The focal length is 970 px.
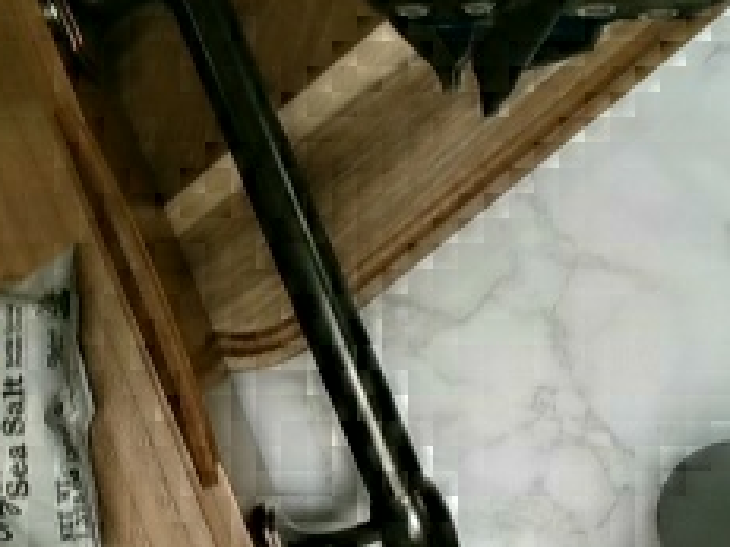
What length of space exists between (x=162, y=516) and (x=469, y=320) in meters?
0.156

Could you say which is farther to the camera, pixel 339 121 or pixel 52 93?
pixel 339 121

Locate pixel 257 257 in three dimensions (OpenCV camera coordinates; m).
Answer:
(-0.046, -0.007, 0.420)

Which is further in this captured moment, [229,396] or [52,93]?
[229,396]

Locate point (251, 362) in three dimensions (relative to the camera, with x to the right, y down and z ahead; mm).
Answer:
(-49, 38, 418)

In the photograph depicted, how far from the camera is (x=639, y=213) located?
43.8cm

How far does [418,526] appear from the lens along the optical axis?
34.6 centimetres

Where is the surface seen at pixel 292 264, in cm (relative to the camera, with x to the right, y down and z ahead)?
(-2.6, -0.3, 35.3)

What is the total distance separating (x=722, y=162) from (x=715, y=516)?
0.154 meters

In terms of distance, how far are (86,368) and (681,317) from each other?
255 millimetres

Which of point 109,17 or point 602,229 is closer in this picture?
point 109,17

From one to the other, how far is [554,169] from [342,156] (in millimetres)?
94

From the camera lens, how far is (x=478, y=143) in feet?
1.392

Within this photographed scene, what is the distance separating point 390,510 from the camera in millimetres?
348

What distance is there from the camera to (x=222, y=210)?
0.419 m

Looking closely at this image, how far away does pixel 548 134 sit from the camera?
0.426m

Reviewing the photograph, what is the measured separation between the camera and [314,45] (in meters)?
0.422

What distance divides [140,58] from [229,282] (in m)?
0.106

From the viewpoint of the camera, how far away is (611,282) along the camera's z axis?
437mm

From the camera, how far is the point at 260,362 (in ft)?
1.371

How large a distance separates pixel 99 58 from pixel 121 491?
175mm
